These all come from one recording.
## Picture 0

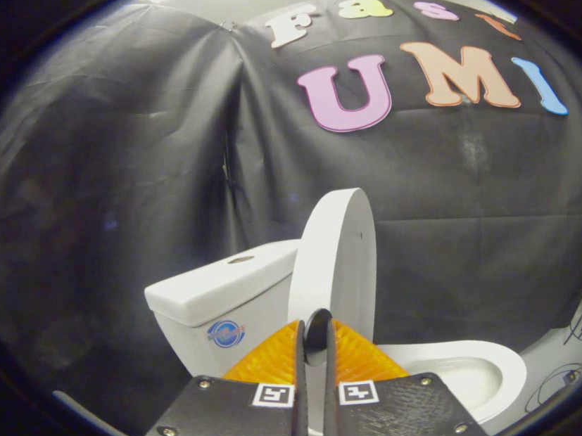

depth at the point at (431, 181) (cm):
53.9
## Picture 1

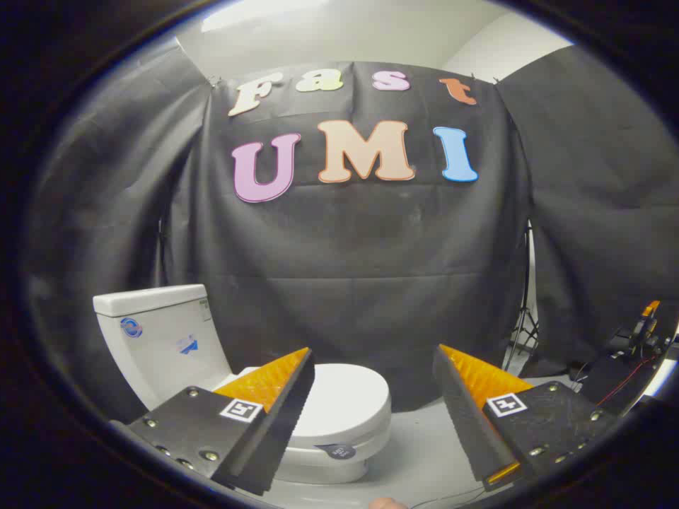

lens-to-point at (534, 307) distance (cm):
75.5
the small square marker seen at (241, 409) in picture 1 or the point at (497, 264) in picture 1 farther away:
point at (497, 264) in picture 1
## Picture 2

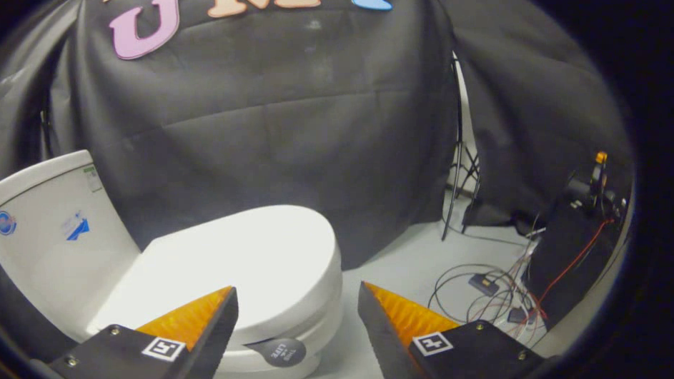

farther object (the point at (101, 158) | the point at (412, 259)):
point at (412, 259)
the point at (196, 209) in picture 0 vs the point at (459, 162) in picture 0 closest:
point at (459, 162) in picture 0
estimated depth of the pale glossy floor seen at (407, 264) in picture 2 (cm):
76.1
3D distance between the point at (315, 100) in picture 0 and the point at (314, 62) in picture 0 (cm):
22.6
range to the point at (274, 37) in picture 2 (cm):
50.9
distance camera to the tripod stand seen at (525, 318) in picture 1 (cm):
80.1
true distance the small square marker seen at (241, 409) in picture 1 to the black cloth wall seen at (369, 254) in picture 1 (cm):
71.7
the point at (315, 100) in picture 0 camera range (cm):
70.4
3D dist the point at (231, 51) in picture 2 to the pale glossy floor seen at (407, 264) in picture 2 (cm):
94.2
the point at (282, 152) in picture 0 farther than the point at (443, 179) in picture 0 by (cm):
26.1
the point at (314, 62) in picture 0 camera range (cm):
69.7
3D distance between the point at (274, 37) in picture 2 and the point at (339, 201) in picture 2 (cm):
60.5
